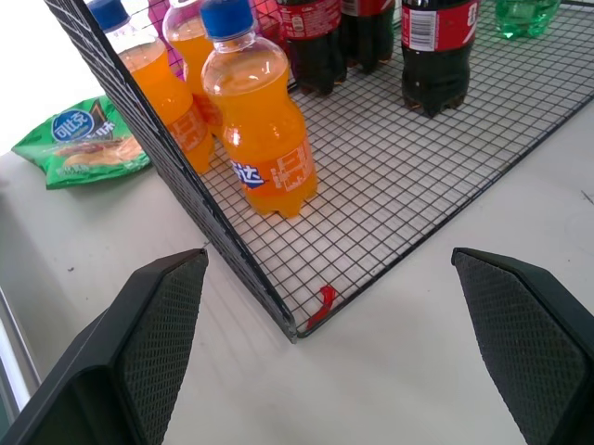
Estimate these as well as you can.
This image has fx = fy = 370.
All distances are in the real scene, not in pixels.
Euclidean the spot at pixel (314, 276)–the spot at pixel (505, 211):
14.7 centimeters.
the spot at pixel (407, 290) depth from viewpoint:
24.1 centimeters.
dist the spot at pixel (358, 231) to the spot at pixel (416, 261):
5.0 centimeters.
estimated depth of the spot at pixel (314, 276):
26.3 centimeters.
